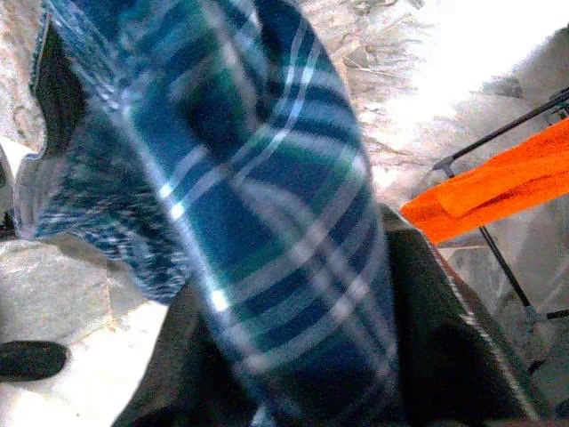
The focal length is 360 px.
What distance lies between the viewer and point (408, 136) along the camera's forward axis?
1.06 m

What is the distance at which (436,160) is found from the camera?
1075 millimetres

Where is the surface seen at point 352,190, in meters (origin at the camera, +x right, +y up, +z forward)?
(0.012, 0.003, 0.064)

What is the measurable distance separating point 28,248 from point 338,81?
82.8 centimetres

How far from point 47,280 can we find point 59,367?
6.54 inches

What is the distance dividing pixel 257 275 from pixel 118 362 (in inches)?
30.90

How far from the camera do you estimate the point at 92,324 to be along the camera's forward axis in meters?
0.71

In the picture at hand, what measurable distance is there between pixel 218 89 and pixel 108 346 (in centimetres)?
78.6

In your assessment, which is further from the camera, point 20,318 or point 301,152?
point 20,318

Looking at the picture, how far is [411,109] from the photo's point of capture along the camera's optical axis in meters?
1.10

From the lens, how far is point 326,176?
6.3 cm

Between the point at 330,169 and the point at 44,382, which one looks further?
the point at 44,382

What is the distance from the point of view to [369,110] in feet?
3.41

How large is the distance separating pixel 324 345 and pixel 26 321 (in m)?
0.82

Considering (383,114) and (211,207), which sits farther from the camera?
(383,114)

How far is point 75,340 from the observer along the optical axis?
0.69m

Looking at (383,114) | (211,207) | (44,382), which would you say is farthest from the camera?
(383,114)

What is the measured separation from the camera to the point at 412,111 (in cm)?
109.6

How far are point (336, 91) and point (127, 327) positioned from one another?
781mm

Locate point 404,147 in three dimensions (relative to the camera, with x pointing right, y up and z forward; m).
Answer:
(0.348, 0.178, 1.048)

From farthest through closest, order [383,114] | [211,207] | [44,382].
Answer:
[383,114]
[44,382]
[211,207]

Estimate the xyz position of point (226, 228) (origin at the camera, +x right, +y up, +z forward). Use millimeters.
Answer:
(-9, -3, 57)

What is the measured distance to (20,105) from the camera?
30.85 inches
